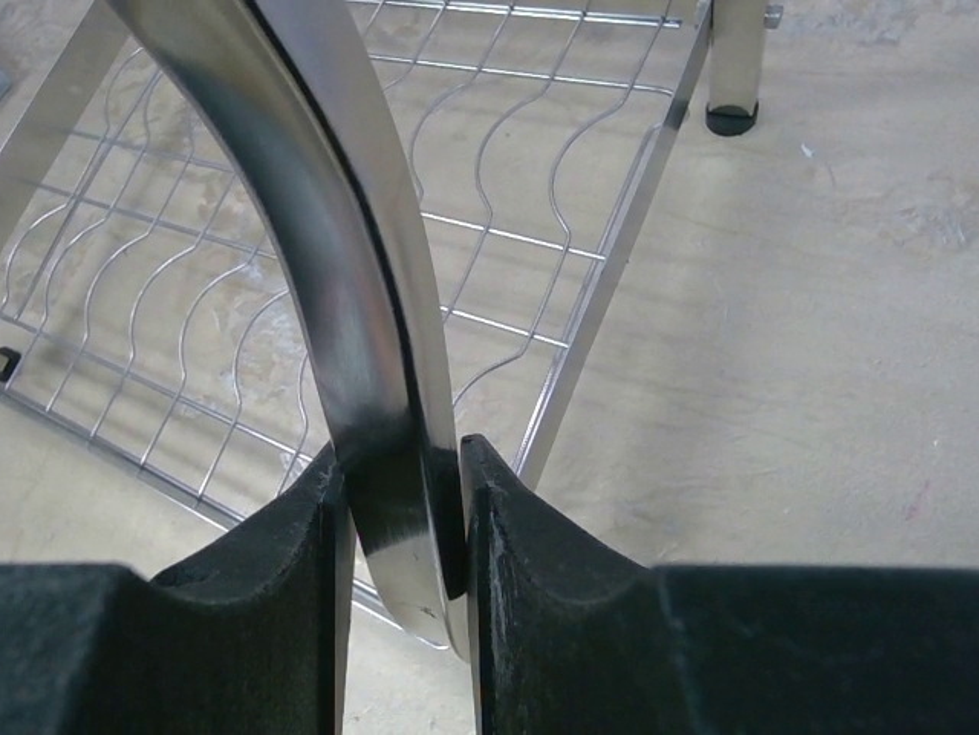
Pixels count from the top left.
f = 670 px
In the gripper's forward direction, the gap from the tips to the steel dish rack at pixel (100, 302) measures 226 mm.
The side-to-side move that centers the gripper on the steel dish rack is 204 mm left.
